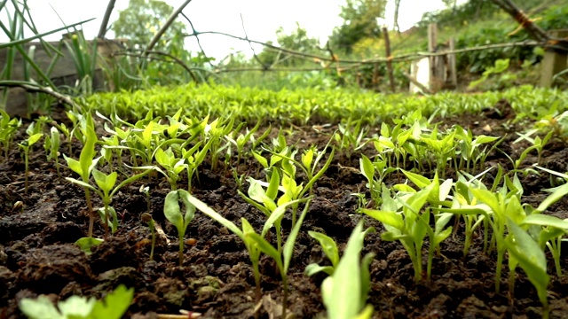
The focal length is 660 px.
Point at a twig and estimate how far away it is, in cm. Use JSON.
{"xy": [250, 44], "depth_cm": 281.9}
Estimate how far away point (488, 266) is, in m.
1.061
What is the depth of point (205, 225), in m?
1.159
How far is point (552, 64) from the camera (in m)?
3.649
